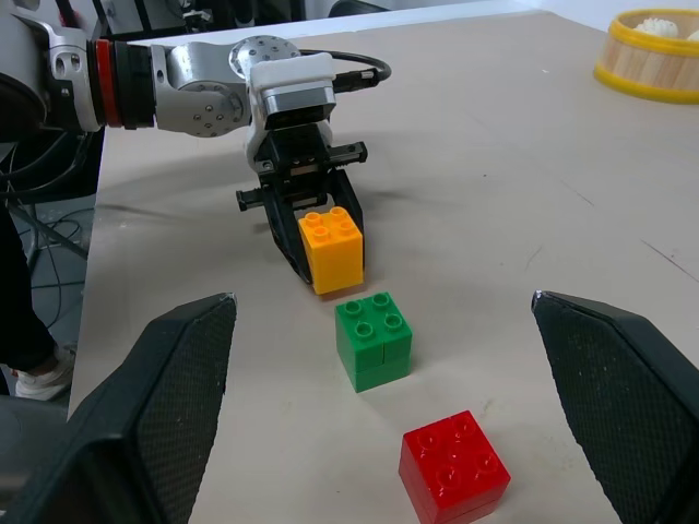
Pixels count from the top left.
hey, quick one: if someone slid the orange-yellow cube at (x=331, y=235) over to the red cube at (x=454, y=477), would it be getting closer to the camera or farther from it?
Closer
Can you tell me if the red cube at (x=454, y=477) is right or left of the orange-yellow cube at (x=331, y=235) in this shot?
Right
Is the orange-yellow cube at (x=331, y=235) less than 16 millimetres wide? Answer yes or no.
No
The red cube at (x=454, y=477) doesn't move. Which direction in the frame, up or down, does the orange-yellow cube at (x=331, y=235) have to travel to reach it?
Down
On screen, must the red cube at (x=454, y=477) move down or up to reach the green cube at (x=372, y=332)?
Up
